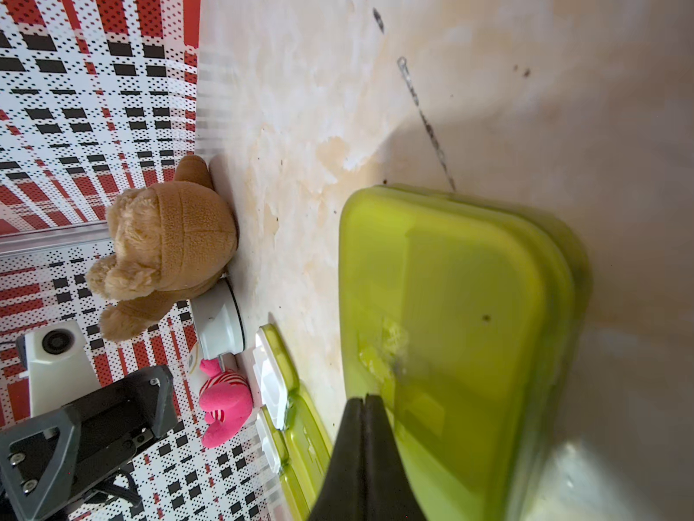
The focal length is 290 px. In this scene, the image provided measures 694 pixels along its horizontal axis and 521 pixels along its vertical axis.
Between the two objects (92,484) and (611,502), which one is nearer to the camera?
(611,502)

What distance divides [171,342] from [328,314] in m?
0.72

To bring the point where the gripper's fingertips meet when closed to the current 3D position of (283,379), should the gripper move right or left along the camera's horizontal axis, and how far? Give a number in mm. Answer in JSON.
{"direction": "left", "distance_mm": 58}

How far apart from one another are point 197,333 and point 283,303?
0.25m

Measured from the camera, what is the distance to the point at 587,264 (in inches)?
2.28

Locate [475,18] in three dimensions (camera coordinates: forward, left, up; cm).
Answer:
(6.7, -3.1, 5.4)

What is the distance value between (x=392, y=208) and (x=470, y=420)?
51 millimetres

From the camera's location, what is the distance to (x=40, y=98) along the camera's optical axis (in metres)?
0.38

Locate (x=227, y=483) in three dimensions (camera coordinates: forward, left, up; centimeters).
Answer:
(73.7, 29.3, -50.9)

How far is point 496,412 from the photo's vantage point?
0.06 meters

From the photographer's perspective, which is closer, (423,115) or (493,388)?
(493,388)

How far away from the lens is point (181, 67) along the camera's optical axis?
403 millimetres

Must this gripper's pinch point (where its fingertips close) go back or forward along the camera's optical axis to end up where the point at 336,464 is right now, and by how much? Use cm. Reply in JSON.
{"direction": "back", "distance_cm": 2.5}

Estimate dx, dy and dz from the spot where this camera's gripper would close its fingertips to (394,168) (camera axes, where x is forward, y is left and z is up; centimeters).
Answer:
(0.5, -1.2, 7.9)

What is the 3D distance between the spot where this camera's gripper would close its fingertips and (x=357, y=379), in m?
0.02

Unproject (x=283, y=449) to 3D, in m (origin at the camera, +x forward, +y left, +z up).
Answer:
(0.356, 0.076, -0.211)

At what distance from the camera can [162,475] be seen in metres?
0.69

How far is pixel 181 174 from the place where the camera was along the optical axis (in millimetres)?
365

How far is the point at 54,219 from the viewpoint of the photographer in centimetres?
63.3

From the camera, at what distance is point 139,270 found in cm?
26.6

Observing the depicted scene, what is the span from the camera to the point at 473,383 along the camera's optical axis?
0.208 ft

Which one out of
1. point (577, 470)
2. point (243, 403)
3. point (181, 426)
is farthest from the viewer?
point (181, 426)

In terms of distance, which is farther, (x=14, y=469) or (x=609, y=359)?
(x=14, y=469)

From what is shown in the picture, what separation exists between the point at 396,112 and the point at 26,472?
33.9 cm

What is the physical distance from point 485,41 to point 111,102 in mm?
529

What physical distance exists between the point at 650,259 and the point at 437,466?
6.7 cm

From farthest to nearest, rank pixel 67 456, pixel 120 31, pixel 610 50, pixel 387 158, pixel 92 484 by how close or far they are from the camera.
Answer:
pixel 120 31 → pixel 92 484 → pixel 67 456 → pixel 387 158 → pixel 610 50
